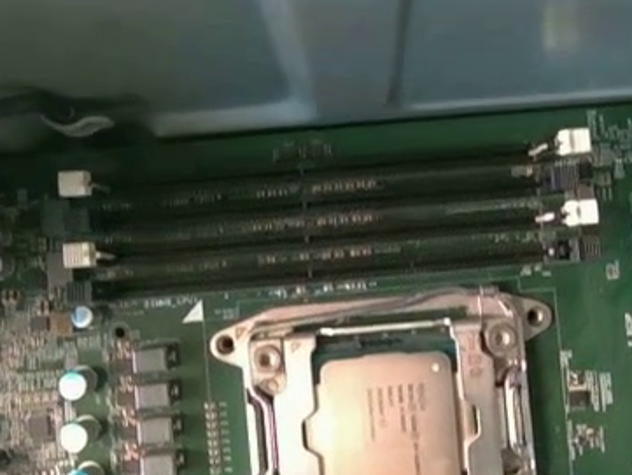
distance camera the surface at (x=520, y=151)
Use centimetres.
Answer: 20.7 cm
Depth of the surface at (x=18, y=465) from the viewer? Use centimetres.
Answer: 21.4 cm
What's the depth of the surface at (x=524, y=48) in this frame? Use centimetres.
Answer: 16.0 cm
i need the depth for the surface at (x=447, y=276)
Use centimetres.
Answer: 20.8 cm
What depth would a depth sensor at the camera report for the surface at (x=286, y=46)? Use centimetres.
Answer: 15.3 cm
